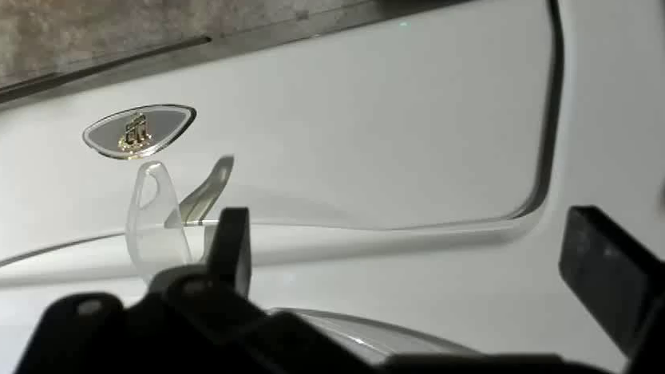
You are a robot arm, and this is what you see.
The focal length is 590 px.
Operator: The brush handle seen at x=152, y=218 or the point at x=191, y=22, which one's closer?
Robot: Closer: the brush handle seen at x=152, y=218
Operator: the depth at the point at x=217, y=242?
Robot: Roughly 13.6 centimetres from the viewpoint.
Operator: how far away is the point at x=382, y=57 from the camera in this shot
Robot: That's 36.6 centimetres.
Operator: Is the point at x=253, y=197 further away from the camera than the point at x=230, y=1? Yes or no?
Robot: No
Operator: Range to the point at x=582, y=19?
Robot: 33.3 centimetres or so.
